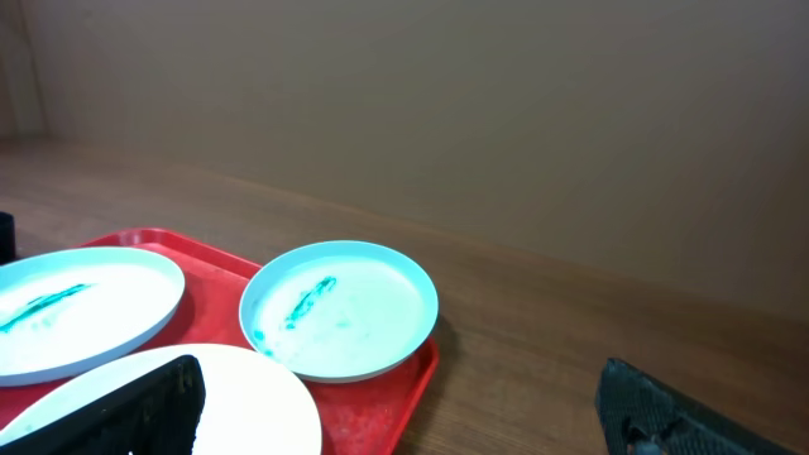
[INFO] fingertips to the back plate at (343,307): 32 centimeters.
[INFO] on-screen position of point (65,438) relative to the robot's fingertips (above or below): Below.
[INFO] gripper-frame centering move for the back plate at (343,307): Left: 6 centimeters; down: 17 centimeters.
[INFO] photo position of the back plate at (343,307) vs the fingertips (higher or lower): Higher.
